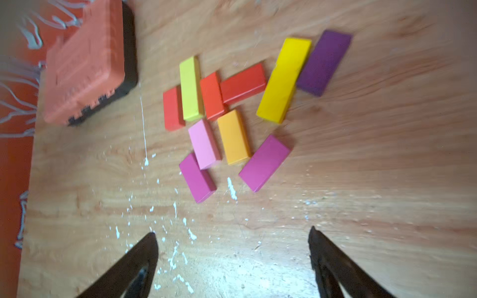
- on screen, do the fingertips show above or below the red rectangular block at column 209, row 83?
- below
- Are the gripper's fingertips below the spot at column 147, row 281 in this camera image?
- no
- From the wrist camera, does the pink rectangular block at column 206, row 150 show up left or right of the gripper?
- left
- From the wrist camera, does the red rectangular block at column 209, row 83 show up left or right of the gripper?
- left
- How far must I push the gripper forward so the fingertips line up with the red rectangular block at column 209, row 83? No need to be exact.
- 19 cm
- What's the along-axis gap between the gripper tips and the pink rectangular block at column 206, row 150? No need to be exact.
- 14 cm
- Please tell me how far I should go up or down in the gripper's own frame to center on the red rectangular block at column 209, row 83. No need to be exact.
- up 6 cm
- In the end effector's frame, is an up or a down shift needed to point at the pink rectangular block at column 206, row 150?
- down
